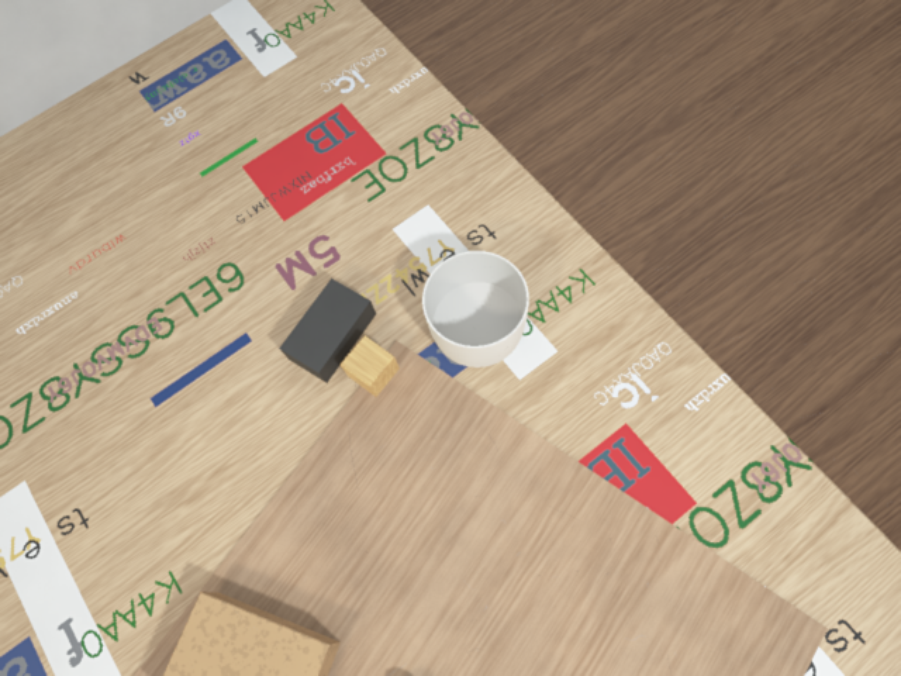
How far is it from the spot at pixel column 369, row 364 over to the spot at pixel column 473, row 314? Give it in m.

roughly 0.09 m

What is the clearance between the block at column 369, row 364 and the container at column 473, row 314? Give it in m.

roughly 0.03 m

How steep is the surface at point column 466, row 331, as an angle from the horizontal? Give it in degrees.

roughly 0°

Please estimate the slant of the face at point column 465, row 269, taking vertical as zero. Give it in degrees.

roughly 2°

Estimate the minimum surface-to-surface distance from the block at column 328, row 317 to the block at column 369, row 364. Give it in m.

roughly 0.01 m

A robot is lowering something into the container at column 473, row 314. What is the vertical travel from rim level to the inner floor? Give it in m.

roughly 0.04 m

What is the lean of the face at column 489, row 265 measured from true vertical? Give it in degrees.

roughly 1°

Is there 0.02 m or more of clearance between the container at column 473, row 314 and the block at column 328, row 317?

yes

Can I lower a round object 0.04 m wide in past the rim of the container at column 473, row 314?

yes

